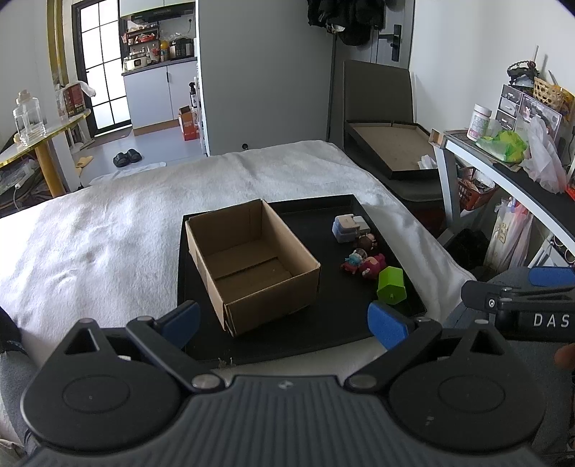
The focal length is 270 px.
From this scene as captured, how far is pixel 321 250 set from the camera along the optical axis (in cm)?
51.6

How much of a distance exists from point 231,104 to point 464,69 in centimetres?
134.2

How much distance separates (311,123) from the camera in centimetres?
180.5

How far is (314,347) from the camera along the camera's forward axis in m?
0.351

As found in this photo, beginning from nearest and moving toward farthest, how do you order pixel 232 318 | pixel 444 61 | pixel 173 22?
pixel 232 318
pixel 444 61
pixel 173 22

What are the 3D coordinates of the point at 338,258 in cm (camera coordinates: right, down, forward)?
(10.4, 3.9, 49.9)

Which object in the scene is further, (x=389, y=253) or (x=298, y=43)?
(x=298, y=43)

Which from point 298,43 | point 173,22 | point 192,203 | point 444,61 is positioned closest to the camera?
point 192,203

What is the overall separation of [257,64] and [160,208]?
4.183 feet

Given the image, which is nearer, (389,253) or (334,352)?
(334,352)

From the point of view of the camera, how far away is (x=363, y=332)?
0.371 m

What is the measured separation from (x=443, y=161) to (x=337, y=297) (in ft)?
1.363

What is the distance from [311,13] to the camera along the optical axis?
41.49 inches

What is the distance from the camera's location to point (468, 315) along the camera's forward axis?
0.913 feet

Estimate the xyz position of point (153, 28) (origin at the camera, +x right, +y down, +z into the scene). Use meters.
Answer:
(-1.391, -2.252, 1.950)

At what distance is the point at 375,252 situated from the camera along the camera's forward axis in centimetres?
50.7

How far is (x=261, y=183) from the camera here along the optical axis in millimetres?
718

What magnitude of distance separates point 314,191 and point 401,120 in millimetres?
684

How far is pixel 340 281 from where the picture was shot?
459 millimetres

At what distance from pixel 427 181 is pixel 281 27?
1.320 meters

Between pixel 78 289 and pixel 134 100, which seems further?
pixel 134 100

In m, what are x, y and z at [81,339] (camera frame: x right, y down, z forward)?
(-0.072, 0.036, 0.070)

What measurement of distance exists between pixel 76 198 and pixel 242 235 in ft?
2.160
